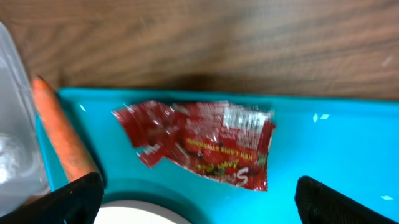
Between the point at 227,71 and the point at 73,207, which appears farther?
the point at 227,71

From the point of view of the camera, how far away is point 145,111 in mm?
172

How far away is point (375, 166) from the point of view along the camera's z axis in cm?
17.5

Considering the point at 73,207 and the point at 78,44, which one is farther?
the point at 78,44

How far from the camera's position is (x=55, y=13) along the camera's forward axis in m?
0.181

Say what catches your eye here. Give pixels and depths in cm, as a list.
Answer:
- crumpled red wrapper [199, 143]: 17.2 cm
- orange carrot [59, 140]: 18.0 cm

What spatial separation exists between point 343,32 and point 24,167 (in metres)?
0.350

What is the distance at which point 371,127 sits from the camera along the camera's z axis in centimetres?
16.6

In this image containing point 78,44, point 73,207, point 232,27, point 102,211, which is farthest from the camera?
point 102,211

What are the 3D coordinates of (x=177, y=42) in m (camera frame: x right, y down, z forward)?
(-0.019, -0.061, 0.173)

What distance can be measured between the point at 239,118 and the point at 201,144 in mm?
39

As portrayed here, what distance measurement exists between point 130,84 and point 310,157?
0.586 ft

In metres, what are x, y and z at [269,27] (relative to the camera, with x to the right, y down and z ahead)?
(0.055, -0.068, 0.160)

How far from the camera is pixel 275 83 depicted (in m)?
0.171

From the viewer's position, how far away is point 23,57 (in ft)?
0.652

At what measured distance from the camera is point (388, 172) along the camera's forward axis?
0.175 meters

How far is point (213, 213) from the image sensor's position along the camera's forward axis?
0.704 ft

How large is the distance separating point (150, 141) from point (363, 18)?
19.2 centimetres
